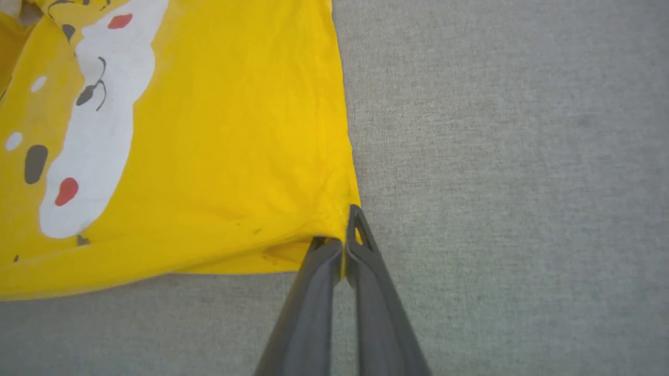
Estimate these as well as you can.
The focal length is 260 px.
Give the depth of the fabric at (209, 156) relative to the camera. Roughly 5.7 in.
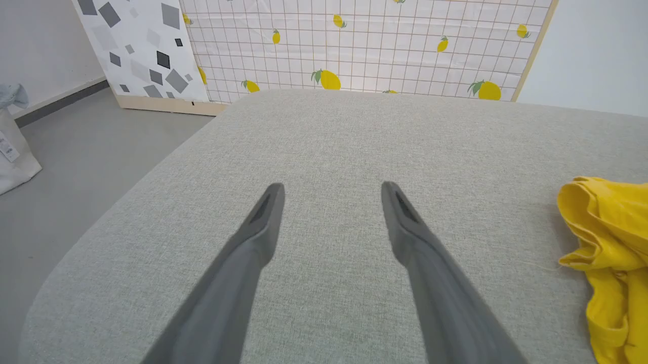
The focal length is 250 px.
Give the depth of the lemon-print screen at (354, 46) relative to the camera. Roughly 34.0 in.
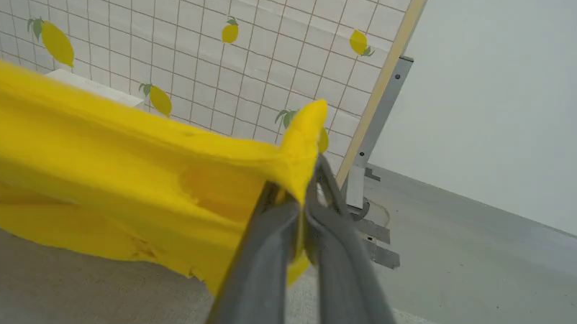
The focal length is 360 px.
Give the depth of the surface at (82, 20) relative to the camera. Roughly 27.3 in.
